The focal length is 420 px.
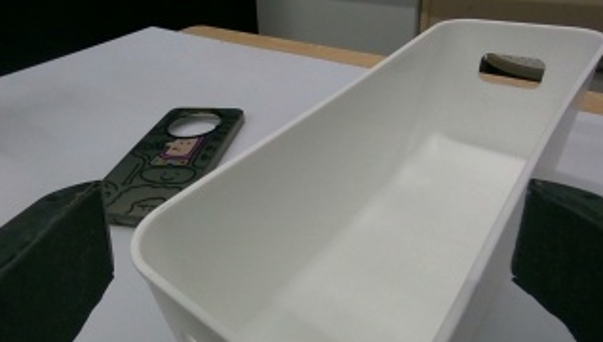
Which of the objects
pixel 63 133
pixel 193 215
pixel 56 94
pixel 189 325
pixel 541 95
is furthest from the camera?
pixel 56 94

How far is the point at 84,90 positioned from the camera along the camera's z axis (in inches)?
19.61

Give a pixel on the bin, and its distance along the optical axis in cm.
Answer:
[366, 225], 26.1 cm

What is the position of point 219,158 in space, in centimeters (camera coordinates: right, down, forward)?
(-6.7, -1.0, 33.6)

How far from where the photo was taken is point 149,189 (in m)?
0.29

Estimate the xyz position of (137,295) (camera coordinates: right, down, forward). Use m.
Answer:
(-0.092, 0.070, 0.226)

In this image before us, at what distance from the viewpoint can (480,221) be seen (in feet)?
0.86

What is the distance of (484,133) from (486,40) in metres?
0.07

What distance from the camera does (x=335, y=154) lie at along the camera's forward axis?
0.741 ft

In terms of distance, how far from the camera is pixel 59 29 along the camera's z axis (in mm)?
1099

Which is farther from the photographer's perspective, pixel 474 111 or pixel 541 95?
pixel 474 111

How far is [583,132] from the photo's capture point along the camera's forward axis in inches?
13.40

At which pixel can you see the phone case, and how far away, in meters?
(164,162), 0.320 meters

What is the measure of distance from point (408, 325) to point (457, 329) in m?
0.11

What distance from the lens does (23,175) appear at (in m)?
0.34

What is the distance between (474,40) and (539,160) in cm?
16.9

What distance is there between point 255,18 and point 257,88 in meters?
1.39

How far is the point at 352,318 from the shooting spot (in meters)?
0.21

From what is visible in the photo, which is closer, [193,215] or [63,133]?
[193,215]
